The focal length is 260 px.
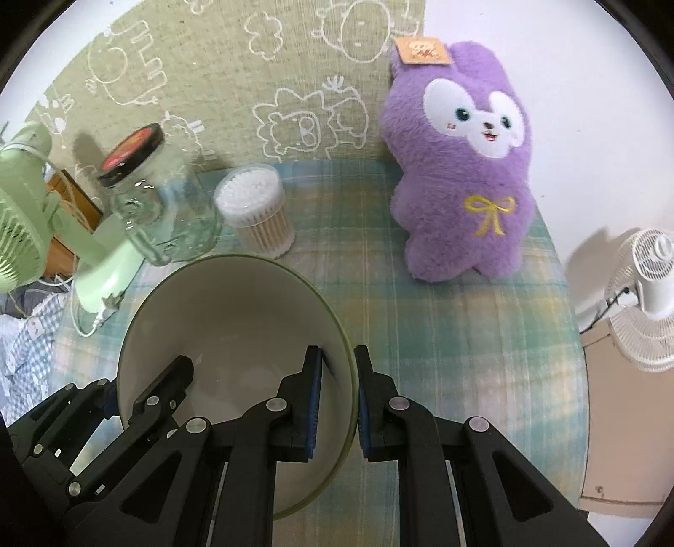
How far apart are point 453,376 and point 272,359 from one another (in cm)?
13.8

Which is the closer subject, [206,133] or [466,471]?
[466,471]

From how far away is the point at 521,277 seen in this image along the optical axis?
0.701 ft

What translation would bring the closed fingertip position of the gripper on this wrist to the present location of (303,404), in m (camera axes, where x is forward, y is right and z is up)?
(-0.051, -0.012, -0.001)

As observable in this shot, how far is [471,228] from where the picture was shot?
169 mm

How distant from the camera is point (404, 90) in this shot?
149 millimetres

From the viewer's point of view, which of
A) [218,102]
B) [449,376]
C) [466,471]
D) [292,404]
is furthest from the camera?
[218,102]

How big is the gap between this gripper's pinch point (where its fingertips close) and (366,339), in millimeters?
78

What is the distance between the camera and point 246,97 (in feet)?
0.685

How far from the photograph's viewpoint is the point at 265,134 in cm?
25.5

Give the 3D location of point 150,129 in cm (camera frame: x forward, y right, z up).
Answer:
(14.5, -15.5, 13.3)

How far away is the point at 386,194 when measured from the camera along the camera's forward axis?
10.50 inches

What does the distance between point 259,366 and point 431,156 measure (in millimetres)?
183

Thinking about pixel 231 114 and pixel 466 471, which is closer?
pixel 466 471

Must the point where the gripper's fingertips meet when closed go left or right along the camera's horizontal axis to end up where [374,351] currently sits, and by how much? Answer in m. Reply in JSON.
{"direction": "right", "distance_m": 0.029}

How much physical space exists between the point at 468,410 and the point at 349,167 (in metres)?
0.282

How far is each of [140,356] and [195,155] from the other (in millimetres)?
276

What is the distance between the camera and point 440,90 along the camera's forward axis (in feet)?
0.444

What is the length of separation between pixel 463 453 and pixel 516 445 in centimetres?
16.7

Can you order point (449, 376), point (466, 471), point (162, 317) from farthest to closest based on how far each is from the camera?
point (449, 376)
point (162, 317)
point (466, 471)

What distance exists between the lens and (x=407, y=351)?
0.196 m

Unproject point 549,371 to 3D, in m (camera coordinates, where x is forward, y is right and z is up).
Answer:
(0.170, 0.198, -0.078)

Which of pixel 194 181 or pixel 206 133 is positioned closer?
pixel 194 181

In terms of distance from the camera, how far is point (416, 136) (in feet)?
0.521

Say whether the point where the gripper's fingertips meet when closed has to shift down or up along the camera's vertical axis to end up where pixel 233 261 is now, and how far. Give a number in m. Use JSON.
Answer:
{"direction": "up", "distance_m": 0.050}

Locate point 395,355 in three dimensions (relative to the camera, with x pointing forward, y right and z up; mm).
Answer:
(195, 47, -53)

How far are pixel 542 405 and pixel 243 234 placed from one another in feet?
1.006
